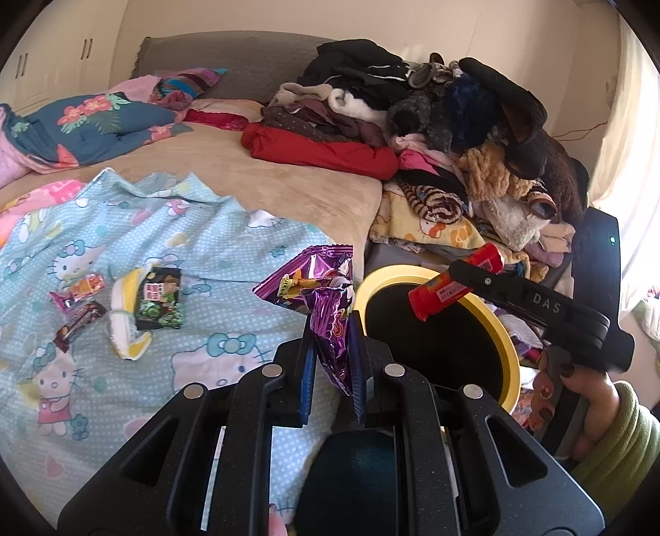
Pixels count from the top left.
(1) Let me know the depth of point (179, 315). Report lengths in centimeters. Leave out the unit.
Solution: 22.8
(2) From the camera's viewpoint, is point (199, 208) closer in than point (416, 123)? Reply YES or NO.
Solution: YES
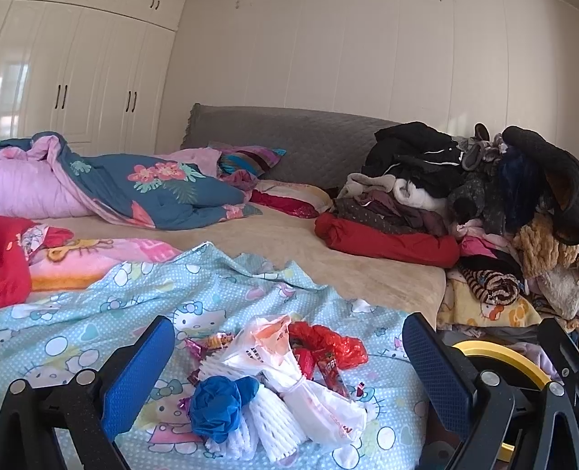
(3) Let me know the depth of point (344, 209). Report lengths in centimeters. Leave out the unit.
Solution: 100.8
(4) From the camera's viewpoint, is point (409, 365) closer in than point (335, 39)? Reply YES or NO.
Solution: YES
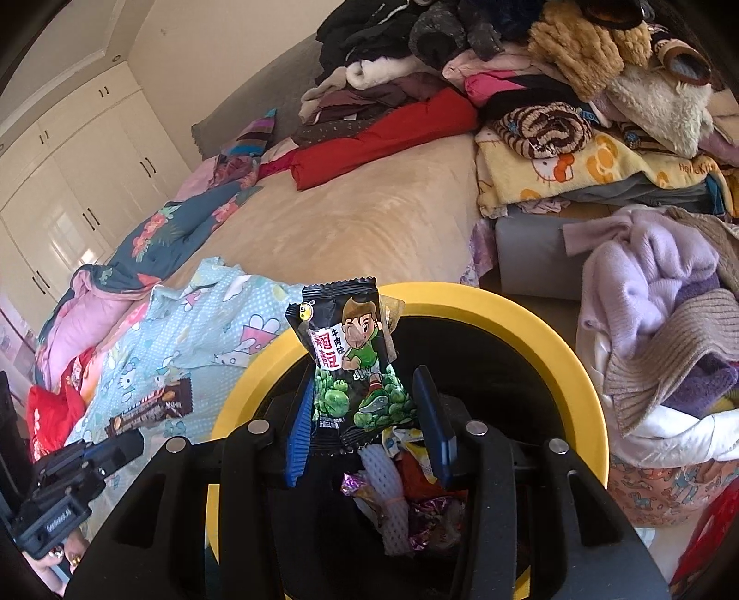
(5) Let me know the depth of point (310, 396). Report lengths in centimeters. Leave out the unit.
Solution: 10.0
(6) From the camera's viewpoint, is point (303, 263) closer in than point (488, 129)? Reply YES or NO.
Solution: YES
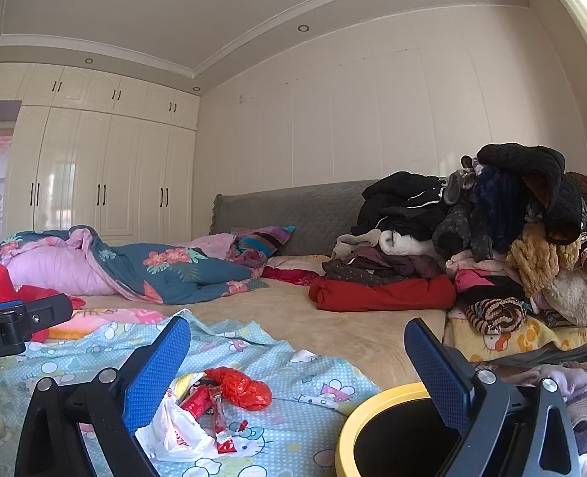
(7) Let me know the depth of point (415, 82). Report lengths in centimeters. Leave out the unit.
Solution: 152.9
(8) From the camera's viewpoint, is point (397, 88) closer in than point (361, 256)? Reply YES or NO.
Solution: NO
